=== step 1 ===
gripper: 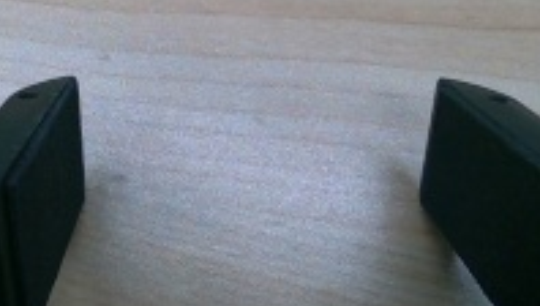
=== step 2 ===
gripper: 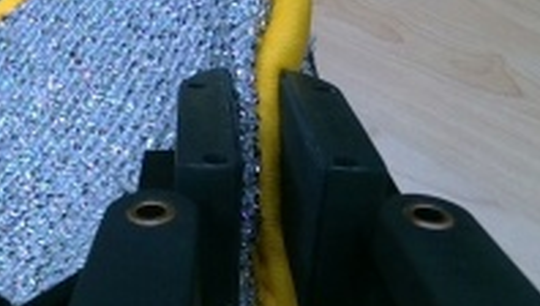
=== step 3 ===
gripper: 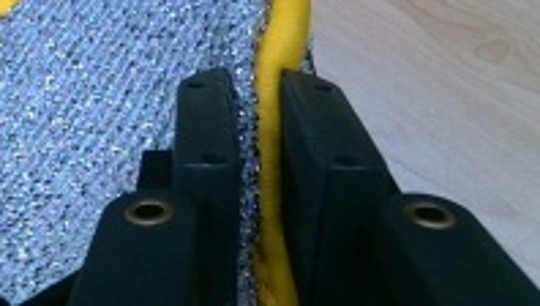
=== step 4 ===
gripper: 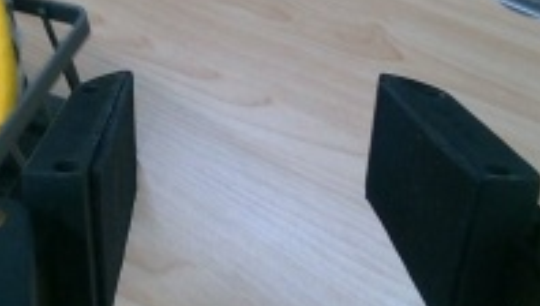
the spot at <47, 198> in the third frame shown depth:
112 mm
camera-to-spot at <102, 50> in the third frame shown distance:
123 mm
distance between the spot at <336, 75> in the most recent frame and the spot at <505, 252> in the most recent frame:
250 mm
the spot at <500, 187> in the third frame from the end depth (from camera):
294 mm
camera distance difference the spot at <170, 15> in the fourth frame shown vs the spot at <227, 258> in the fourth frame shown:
82 mm
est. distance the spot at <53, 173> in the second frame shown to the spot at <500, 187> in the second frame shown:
235 mm
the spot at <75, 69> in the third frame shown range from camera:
122 mm
